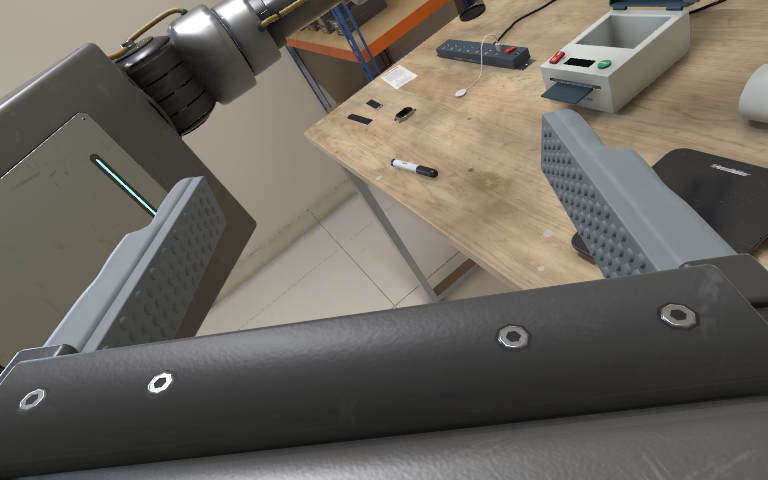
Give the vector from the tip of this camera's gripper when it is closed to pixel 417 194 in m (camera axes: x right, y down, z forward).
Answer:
(0.069, -0.065, 0.719)

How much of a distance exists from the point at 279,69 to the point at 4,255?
2067 mm

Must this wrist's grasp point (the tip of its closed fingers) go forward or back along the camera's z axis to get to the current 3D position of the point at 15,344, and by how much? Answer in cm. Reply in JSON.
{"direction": "forward", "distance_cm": 19.7}

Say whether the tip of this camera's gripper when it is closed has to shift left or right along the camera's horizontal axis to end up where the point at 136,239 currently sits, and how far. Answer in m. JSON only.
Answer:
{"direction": "left", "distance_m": 0.064}

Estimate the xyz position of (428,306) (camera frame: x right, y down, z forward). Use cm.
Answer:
(0.7, 1.0, 6.7)

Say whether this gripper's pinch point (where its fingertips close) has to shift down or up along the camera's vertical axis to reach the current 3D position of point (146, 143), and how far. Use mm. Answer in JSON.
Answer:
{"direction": "up", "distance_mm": 79}

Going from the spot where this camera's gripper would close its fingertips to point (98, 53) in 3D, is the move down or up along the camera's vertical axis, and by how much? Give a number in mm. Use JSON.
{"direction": "up", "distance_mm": 161}

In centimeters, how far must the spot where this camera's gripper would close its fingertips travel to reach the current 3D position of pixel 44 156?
37.4

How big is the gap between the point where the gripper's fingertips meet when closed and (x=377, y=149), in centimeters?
93.7

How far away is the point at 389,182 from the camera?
945mm

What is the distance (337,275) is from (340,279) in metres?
0.041

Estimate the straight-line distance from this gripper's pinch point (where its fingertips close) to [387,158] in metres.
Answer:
0.882

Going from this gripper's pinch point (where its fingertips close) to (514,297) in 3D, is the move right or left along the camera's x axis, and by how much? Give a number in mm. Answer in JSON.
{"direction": "right", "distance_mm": 23}

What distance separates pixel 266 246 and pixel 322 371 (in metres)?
2.599

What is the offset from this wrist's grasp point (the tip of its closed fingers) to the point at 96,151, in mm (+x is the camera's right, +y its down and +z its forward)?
(-269, -61, 274)

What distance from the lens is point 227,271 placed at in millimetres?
542

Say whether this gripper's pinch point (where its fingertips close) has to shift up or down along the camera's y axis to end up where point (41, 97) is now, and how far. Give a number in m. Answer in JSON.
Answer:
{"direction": "up", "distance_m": 0.102}

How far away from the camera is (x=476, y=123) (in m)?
0.947

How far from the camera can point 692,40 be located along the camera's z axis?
0.806 meters

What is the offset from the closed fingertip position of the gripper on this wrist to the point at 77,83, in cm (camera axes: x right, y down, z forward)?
(-28.4, -12.4, 27.0)
